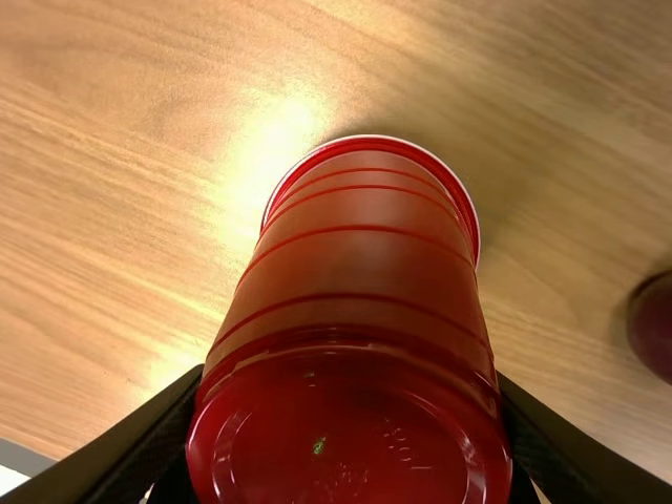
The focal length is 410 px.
Determine whether the spot at pixel x=361, y=347 or the ball at x=653, y=327 is closer to the camera.
The spot at pixel x=361, y=347 sits closer.
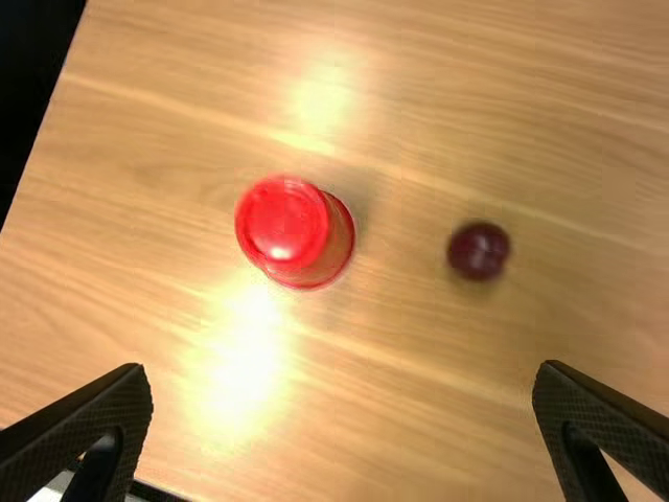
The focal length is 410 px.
Determine whether the spot at pixel x=538, y=138 or the dark purple ball at x=480, y=252 is closer to the camera.
The dark purple ball at x=480, y=252 sits closer.
